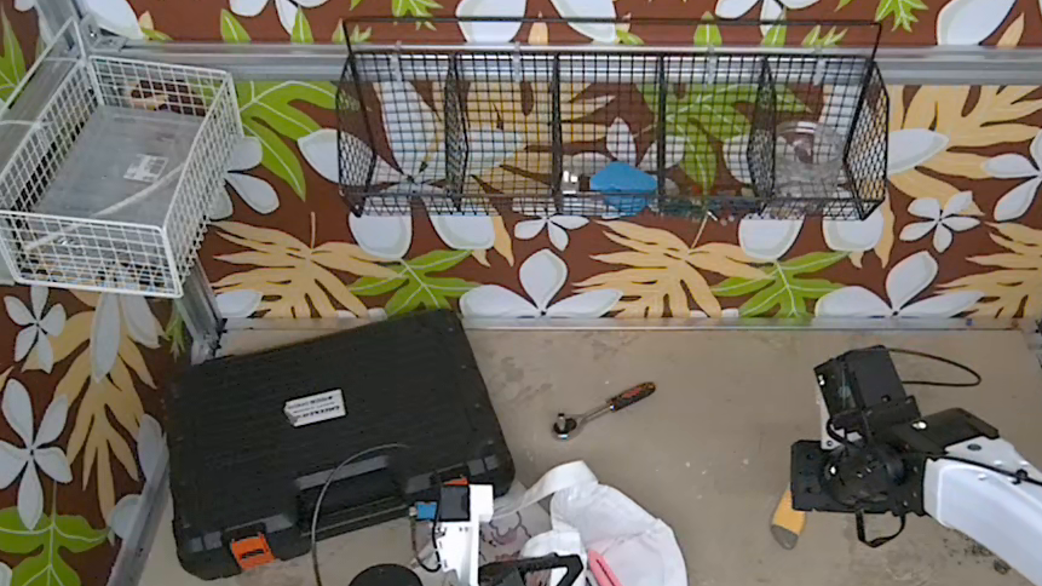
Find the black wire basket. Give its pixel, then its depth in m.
(461, 138), 1.005 m
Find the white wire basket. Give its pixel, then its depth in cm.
(109, 171), 86.5 cm
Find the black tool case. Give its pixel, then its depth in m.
(282, 443), 1.022 m
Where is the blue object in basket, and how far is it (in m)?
(627, 188), 0.961 m
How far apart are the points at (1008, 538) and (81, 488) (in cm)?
91.7
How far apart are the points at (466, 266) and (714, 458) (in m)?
0.42
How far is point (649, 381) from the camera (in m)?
1.16
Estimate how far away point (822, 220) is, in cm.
113.8
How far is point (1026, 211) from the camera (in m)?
1.13
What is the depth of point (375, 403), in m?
1.05
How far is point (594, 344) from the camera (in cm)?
121.5
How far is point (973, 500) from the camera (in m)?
0.61
